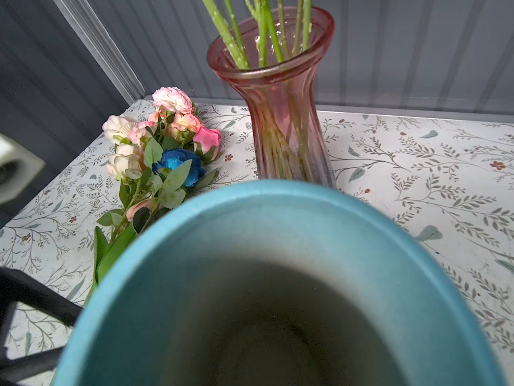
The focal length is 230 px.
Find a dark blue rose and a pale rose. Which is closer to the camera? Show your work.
Dark blue rose: at (174, 156), depth ≈ 35.3 cm
Pale rose: at (172, 100), depth ≈ 41.7 cm
Depths: 35.3 < 41.7
Closer: dark blue rose
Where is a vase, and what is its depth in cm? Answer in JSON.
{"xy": [276, 89], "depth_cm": 17.1}
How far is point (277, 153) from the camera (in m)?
0.220
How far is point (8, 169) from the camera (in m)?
0.116
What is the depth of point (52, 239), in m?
0.408
